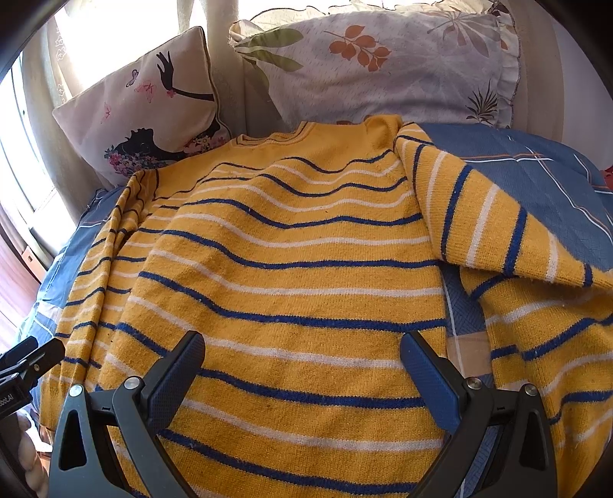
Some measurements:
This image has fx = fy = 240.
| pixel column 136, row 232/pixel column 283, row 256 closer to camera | Pixel column 283, row 256 |
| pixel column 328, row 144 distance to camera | 257 mm |
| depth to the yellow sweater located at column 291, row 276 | 150 mm |
